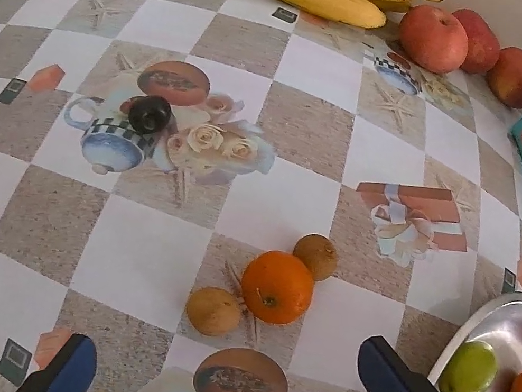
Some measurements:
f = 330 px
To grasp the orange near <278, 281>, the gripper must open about 35 mm.
